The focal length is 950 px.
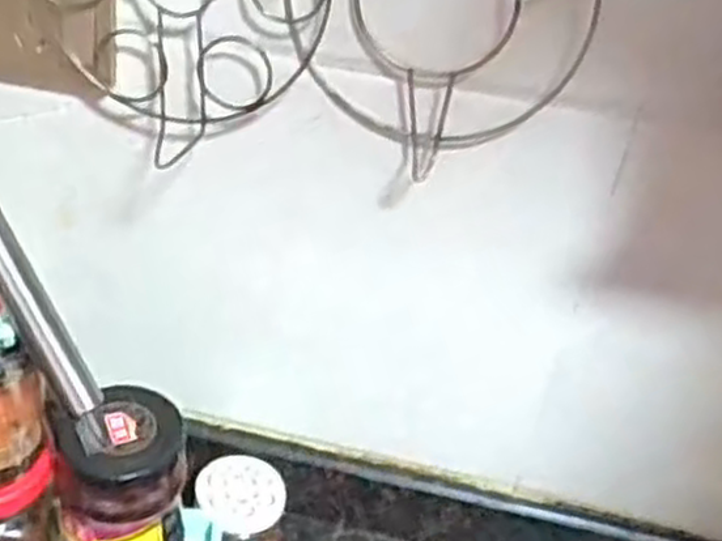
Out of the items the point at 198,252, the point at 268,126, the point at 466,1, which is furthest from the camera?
the point at 198,252

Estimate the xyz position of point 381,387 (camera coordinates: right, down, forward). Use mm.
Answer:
(14, 84, 699)

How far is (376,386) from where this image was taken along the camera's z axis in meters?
0.70

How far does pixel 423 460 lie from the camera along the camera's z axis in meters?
0.71

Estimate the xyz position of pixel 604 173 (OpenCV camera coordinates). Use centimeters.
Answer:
(14.2, -5.7, 56.8)

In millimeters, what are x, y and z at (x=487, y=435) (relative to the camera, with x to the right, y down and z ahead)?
(90, 118, 700)

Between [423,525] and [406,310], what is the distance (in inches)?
6.60

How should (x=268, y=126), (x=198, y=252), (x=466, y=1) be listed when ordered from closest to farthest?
(x=466, y=1), (x=268, y=126), (x=198, y=252)

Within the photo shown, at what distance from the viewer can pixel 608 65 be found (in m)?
0.53

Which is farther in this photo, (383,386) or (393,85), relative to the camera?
(383,386)

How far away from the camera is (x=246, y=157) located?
600mm

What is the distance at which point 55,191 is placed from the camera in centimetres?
64.0

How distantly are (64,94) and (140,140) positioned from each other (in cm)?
5.5

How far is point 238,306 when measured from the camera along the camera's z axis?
68.3cm

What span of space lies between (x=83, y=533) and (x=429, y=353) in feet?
0.93

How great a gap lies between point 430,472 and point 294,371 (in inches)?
4.89

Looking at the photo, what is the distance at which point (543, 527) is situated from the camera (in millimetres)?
717

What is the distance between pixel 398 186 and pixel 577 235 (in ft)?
0.39

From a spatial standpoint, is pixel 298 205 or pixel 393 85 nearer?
pixel 393 85

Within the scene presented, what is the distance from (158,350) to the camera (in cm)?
70.1

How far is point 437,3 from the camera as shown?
524 millimetres

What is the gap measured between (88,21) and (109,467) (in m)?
0.26

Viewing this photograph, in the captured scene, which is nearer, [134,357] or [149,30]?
[149,30]
